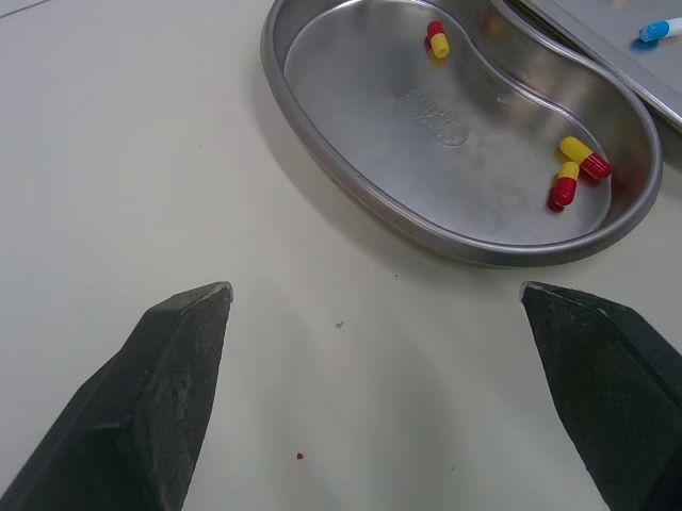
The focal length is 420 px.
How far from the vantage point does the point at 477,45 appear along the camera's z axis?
19.4cm

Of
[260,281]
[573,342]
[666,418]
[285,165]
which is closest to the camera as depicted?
[666,418]

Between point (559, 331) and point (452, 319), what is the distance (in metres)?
0.061

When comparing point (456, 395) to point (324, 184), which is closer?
point (456, 395)

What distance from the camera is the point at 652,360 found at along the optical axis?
62mm

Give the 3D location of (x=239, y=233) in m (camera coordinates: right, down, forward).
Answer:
(-0.038, -0.009, 0.157)

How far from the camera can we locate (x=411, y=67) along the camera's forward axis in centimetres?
19.7

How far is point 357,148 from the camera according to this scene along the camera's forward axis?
178mm

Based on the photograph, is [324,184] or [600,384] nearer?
[600,384]

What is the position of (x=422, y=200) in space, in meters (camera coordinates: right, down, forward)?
(0.032, -0.023, 0.169)

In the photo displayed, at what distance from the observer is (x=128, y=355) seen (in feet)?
0.210

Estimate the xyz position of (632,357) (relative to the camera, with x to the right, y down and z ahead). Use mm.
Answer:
(45, 15, 64)

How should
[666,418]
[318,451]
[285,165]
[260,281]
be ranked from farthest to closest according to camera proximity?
[285,165] > [260,281] > [318,451] > [666,418]

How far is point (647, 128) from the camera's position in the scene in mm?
155

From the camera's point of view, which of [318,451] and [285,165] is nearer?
[318,451]

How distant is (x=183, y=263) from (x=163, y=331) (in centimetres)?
8.8

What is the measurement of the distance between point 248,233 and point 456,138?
97 millimetres

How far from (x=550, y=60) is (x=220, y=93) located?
0.468ft

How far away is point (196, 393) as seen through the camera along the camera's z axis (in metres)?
0.077

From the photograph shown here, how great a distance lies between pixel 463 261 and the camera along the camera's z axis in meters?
0.156

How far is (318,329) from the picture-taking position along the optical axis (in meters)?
0.143

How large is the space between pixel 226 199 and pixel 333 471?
0.338ft
